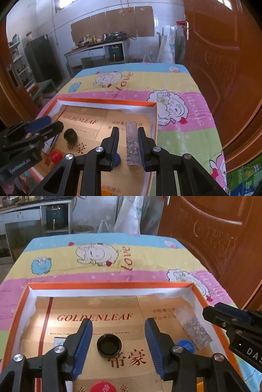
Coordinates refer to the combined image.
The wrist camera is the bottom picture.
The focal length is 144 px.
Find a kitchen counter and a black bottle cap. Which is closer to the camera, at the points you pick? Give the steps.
Kitchen counter: pixel (27, 208), depth ≈ 115.6 cm
Black bottle cap: pixel (109, 346), depth ≈ 16.3 cm
Comparison: 16.3 < 115.6
Answer: black bottle cap
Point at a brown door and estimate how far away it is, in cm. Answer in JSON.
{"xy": [226, 203], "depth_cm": 42.7}
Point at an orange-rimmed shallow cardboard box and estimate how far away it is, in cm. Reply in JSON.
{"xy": [109, 285], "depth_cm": 22.7}
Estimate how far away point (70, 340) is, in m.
0.088
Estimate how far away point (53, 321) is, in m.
0.192
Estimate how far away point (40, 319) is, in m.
0.189
